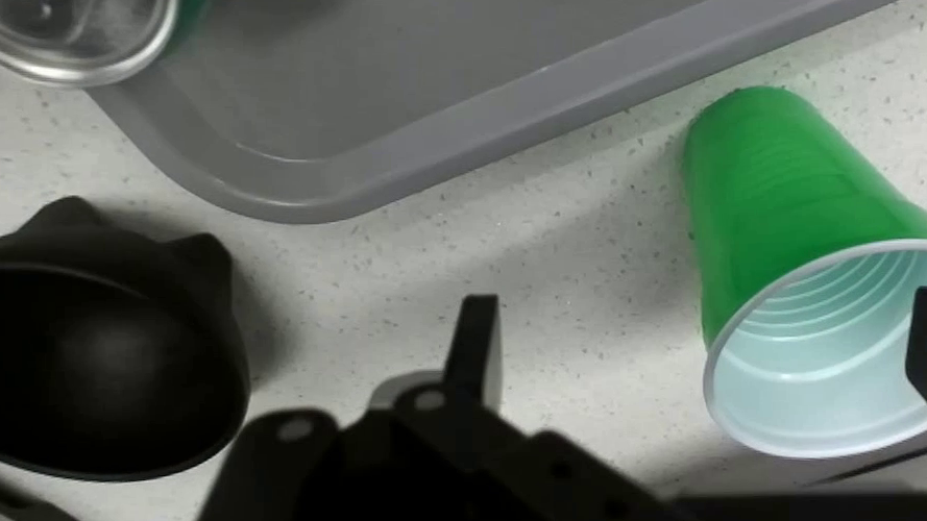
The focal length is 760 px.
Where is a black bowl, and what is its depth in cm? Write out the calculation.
Position in the image: (65, 358)
Opposite edges: (69, 199), (69, 478)
Size in pixels = 478 - 199 = 279 px
Physical size ~ 11.7 cm
Distance = focal length * physical size / size in pixels = 760 * 11.7 / 279 = 31.9 cm
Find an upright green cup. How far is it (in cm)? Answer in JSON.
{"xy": [775, 180], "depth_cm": 24.0}
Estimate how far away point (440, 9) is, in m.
0.266
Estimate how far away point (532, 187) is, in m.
0.320
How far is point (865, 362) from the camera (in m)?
0.264
